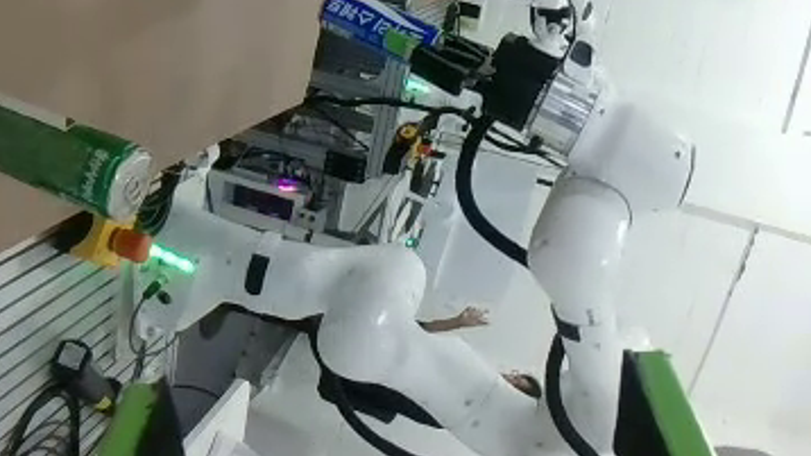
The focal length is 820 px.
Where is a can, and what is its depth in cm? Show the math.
Pixel: (71, 162)
Edges: (39, 186), (67, 119)
Size in the image = √((67 − 39)² + (186 − 119)²) = 73 px
Real size ≈ 4.7 cm
Depth = focal length × real size / size in the image = 820 × 4.7 / 73 = 52.8 cm
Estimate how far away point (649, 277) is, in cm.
464.8
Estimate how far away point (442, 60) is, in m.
0.836
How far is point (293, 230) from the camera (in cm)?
314.8
